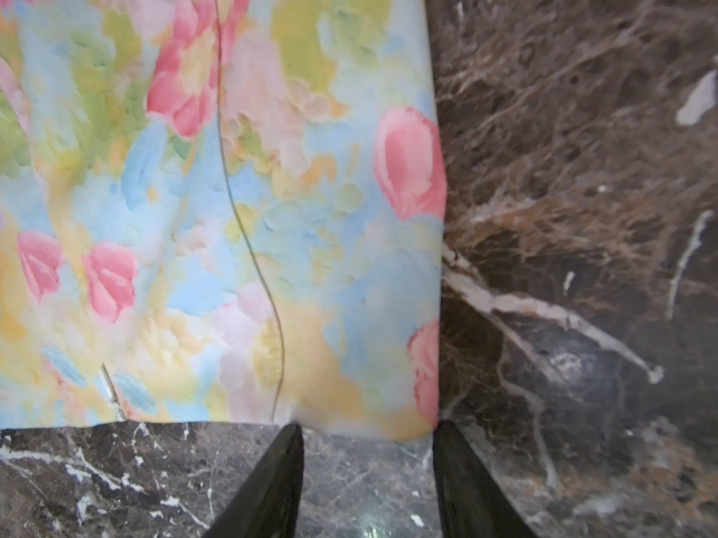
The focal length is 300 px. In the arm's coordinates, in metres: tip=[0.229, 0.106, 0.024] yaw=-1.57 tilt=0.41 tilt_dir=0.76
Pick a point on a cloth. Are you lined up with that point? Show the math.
Cloth: pixel (194, 187)
Going straight down, the gripper lands at: (376, 422)
Offset right in the image ≈ -0.062 m
Offset up in the image ≈ 0.073 m
Image right, in the arm's axes = (cos(yaw), sin(yaw)) = (cos(-1.57), sin(-1.57)) = (0.001, -1.000)
Image up, in the arm's axes = (-sin(yaw), cos(yaw)) = (1.000, 0.001)
Move = offset right × image right + offset up × image up = -0.062 × (0.001, -1.000) + 0.073 × (1.000, 0.001) = (0.073, 0.062) m
New position = tip + move = (0.229, 0.106) + (0.073, 0.062) = (0.302, 0.168) m
Distance to move = √(0.073² + 0.062²) = 0.096 m
Lined up (within 0.02 m)? 0.096 ≥ 0.02, so no
